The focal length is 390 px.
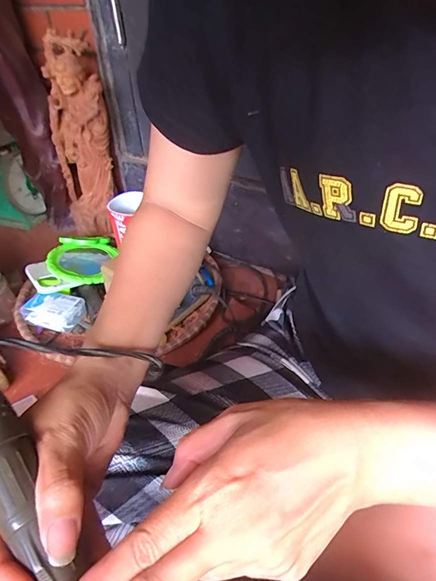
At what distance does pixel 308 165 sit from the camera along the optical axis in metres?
0.212

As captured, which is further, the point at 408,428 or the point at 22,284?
the point at 22,284

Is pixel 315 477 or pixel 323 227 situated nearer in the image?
pixel 315 477

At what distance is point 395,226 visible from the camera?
0.636 ft

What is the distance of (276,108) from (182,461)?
0.208 metres

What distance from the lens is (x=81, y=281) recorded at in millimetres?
649

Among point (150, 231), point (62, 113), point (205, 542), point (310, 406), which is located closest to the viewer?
point (205, 542)

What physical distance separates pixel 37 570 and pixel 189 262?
0.256 meters

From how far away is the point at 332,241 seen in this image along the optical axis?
0.223 m

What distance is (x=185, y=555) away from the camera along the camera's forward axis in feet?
0.569

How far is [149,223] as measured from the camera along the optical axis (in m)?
0.361

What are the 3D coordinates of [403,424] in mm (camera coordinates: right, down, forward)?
(92, 67, 194)

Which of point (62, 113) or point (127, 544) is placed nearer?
point (127, 544)

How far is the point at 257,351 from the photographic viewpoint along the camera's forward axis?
41.9 cm

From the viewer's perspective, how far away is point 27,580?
0.557ft

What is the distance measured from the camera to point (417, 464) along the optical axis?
193 mm

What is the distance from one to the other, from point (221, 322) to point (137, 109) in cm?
42.5

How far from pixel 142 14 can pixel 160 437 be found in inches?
24.07

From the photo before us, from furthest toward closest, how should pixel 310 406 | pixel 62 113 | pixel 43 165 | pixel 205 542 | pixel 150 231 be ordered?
pixel 43 165, pixel 62 113, pixel 150 231, pixel 310 406, pixel 205 542

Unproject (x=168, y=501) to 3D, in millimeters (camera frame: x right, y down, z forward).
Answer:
(-24, 101, 186)

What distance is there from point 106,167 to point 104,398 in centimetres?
58.6

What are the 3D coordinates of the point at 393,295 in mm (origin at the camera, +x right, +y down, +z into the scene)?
(99, 3, 220)
